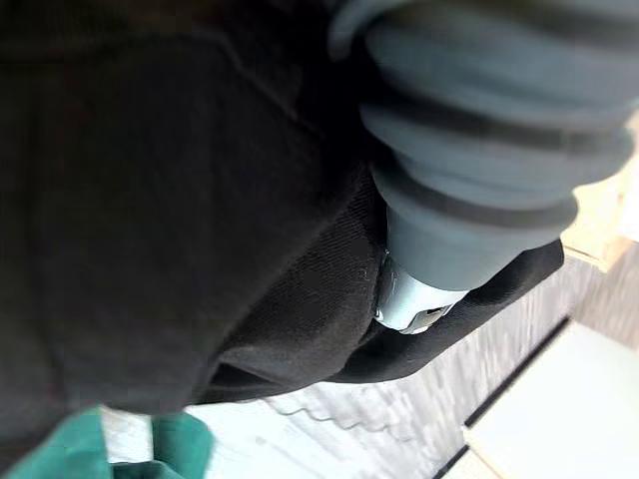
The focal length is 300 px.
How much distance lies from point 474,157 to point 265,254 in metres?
0.045

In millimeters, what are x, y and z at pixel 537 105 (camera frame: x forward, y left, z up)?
(46, -32, 22)

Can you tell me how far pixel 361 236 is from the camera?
76 mm

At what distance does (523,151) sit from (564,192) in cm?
1.7

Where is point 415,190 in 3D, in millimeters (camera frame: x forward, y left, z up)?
(64, -19, 12)

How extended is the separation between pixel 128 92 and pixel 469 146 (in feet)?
0.196

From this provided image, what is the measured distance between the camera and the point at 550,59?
0.042 meters

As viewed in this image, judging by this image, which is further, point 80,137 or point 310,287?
point 310,287

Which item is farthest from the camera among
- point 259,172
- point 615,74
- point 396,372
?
point 396,372

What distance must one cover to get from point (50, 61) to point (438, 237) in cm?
7.7

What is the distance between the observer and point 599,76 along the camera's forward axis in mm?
43

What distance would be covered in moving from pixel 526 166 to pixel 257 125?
0.166 ft

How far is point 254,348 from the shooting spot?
0.253ft

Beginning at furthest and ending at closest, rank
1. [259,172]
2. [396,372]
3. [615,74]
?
1. [396,372]
2. [259,172]
3. [615,74]

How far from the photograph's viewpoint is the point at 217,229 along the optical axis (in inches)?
2.43

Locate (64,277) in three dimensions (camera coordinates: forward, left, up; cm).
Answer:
(5.1, 4.5, -0.5)

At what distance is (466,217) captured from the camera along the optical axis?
0.061m

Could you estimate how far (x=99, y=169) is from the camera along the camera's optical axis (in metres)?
0.053

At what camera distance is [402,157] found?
0.062 meters

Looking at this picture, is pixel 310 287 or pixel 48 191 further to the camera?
pixel 310 287

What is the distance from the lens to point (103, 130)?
0.173ft

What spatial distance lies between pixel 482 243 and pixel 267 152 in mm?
50
